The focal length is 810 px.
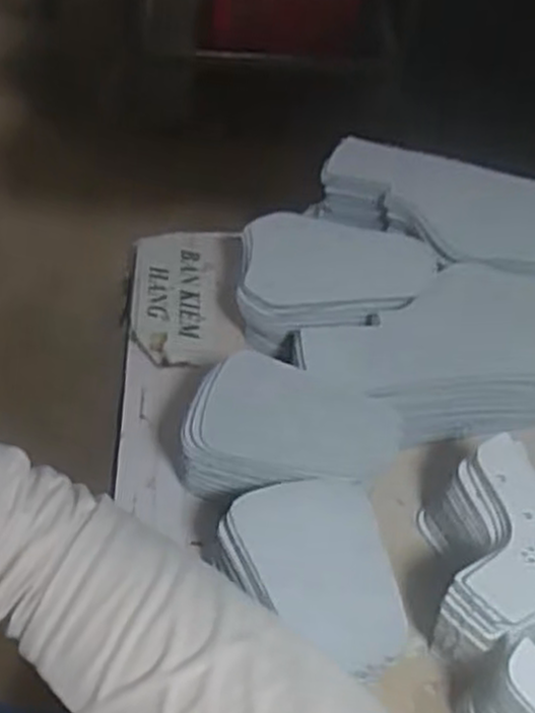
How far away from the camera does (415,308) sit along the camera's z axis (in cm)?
48.9

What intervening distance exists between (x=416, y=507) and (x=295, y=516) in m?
0.100

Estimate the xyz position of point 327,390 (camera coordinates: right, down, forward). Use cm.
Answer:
(2.9, 2.0, 42.4)

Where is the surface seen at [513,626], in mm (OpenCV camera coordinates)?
(103, 115, 346)

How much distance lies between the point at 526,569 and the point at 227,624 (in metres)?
0.137

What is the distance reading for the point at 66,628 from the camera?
321 mm

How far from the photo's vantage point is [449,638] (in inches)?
14.41

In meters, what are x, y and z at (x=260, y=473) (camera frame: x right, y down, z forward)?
(-0.004, 0.058, 0.394)

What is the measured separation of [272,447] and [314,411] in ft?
0.105

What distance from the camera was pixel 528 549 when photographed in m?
0.372

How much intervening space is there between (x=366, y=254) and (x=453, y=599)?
0.229m

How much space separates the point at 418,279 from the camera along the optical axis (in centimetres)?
50.1

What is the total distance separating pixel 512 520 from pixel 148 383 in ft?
0.728

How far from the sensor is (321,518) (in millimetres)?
373

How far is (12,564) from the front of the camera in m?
0.331

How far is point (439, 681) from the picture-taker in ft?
1.235

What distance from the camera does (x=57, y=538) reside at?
1.087ft

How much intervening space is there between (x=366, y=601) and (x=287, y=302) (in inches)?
7.75
